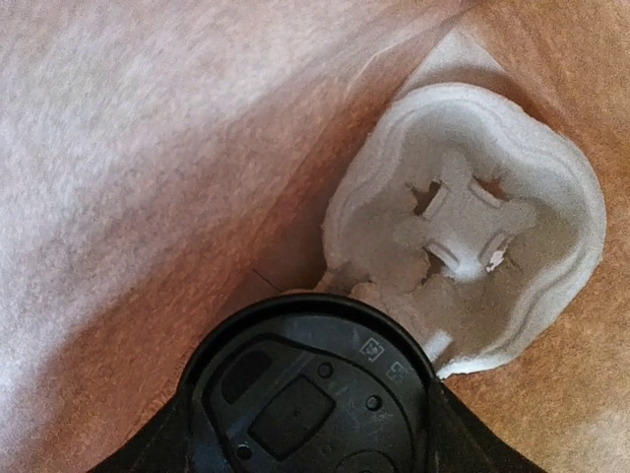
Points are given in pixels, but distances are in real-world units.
As the crow flies, the spot at pixel (346, 376) to the spot at pixel (416, 450) is 2.7 centimetres.
As the crow flies, the spot at pixel (247, 422) to the spot at pixel (268, 396) is 0.8 centimetres.
A straight line from the spot at pixel (436, 446) to the spot at pixel (345, 410) would be 2.3 centimetres long.
The distance from the camera to the spot at pixel (346, 376) is 7.4 centimetres.
The z-distance from the camera to the spot at pixel (345, 410) is 7.1 centimetres.
Measured from the camera, the spot at pixel (416, 450) is 6.8 centimetres away.
Seen from the camera, the spot at pixel (410, 395) lies at a depth of 7.3 centimetres.
